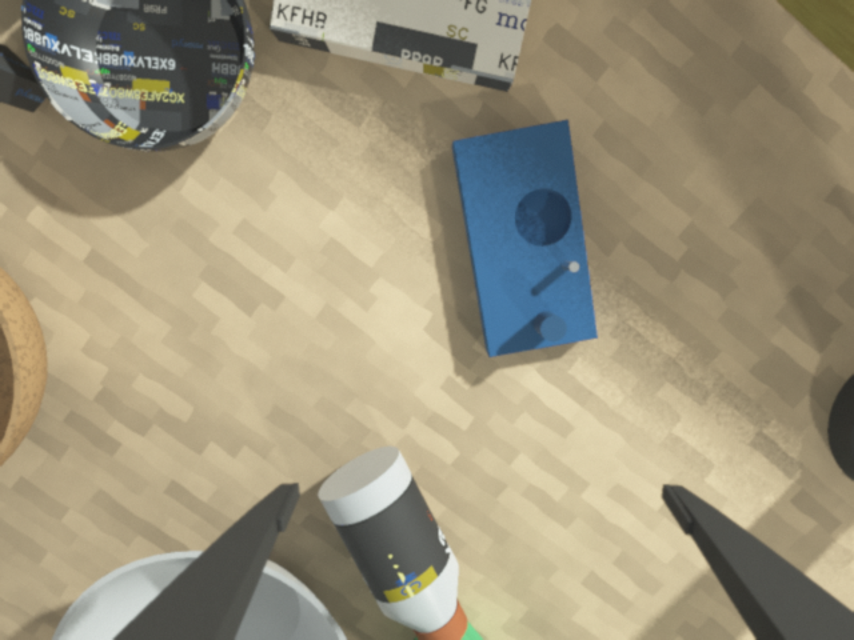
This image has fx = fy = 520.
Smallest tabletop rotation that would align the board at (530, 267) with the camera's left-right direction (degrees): 80 degrees
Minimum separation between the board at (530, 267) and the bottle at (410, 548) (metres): 0.072 m
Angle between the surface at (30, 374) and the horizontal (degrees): 82 degrees
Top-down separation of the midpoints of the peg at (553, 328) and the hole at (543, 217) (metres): 0.057 m
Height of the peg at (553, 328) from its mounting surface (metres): 0.018 m
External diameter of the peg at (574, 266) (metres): 0.005 m
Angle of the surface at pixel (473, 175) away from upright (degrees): 90 degrees
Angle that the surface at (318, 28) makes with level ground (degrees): 0 degrees
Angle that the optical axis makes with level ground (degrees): 81 degrees
